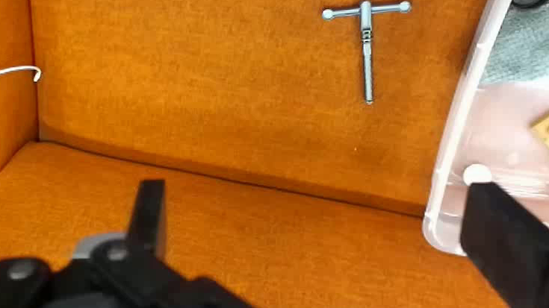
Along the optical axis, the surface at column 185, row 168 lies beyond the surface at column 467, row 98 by 245mm.
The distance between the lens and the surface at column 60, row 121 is 924mm.
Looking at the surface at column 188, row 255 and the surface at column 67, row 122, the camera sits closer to the surface at column 188, row 255.
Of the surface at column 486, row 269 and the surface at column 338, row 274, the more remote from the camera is the surface at column 338, row 274.
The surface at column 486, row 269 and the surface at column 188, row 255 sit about 648mm from each other.
